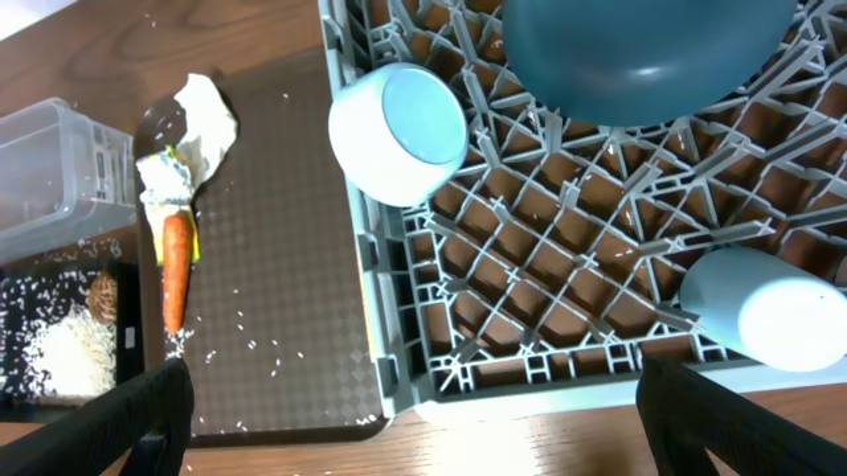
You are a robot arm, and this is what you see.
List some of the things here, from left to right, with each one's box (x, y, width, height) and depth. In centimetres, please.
clear plastic container: [0, 99, 135, 165]; 44.0 cm
black tray: [0, 262, 144, 161]; 57.5 cm
dark brown tray: [135, 50, 251, 397]; 45.4 cm
crumpled plastic wrapper: [136, 74, 102, 189]; 48.0 cm
orange carrot: [163, 212, 30, 123]; 48.4 cm
white dish rack: [319, 0, 528, 423]; 37.9 cm
dark blue bowl: [503, 0, 294, 126]; 28.6 cm

